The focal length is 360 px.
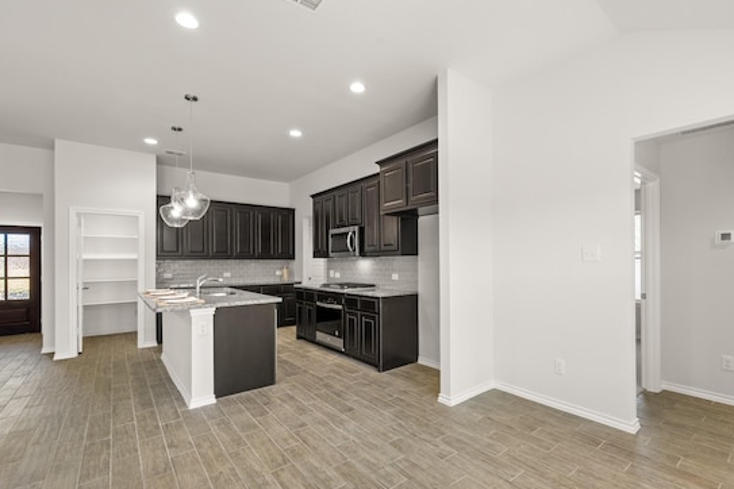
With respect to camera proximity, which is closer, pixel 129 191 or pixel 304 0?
pixel 304 0

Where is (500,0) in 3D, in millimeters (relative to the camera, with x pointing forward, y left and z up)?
(2438, -909, 1635)

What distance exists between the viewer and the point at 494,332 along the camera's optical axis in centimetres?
356

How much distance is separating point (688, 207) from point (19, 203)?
32.0 ft

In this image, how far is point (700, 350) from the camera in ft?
10.2

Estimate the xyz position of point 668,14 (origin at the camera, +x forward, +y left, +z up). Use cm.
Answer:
(234, -203, 154)

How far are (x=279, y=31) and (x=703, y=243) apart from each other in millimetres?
4130

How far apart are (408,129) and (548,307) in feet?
9.52

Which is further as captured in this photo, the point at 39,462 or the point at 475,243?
the point at 475,243

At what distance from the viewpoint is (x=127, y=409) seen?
3.27m

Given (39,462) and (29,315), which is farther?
(29,315)

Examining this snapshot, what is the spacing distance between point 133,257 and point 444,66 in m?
5.70

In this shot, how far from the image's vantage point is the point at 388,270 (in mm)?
5261

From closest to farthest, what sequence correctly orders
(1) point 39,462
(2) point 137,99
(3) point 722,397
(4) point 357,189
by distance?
(1) point 39,462 → (3) point 722,397 → (2) point 137,99 → (4) point 357,189

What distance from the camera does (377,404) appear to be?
3.22 metres

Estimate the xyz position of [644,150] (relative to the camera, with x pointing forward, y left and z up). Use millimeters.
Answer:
(3208, -2587, 870)

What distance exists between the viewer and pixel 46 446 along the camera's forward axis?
2.66 metres

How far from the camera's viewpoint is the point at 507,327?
3440mm

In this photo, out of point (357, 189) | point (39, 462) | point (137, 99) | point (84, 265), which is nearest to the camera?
point (39, 462)

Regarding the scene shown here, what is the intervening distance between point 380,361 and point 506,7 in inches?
140

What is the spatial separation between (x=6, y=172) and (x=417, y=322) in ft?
20.6

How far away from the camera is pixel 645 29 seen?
8.48ft

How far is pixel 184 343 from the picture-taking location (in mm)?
3637
